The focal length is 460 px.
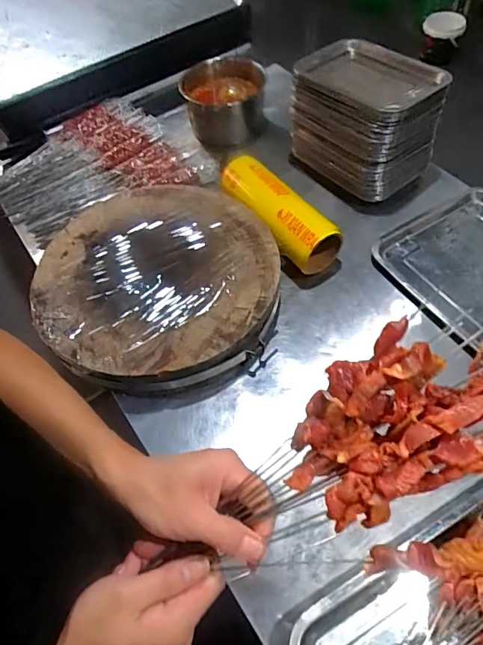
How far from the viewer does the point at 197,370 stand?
0.650 metres

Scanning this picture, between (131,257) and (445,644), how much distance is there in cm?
66.9

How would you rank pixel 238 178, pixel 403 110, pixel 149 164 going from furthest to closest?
1. pixel 149 164
2. pixel 238 178
3. pixel 403 110

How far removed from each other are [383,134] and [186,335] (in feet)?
1.547

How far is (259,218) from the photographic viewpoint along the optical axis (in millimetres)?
776

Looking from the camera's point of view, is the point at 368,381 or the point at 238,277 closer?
the point at 368,381

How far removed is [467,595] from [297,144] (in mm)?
803

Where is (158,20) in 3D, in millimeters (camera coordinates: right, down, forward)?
(-217, -793, 1200)

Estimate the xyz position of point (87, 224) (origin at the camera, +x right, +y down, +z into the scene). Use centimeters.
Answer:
(-27.5, -17.4, 81.6)

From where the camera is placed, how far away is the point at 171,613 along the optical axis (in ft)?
0.997

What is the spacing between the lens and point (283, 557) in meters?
0.576

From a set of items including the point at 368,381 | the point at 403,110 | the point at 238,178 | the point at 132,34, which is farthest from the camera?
the point at 132,34

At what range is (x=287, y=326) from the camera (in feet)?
2.440

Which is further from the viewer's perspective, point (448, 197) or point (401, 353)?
point (448, 197)

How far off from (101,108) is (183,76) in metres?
0.213

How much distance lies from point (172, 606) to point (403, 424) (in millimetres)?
195

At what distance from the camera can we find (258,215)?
0.804 metres

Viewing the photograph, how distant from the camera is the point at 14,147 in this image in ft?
3.419

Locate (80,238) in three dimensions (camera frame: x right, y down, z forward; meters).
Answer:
(-0.280, -0.146, 0.792)

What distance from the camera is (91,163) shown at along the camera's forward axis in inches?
38.61

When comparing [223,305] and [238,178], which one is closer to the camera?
[223,305]

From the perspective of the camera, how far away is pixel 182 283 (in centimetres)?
73.1

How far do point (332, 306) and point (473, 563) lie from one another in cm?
53.4
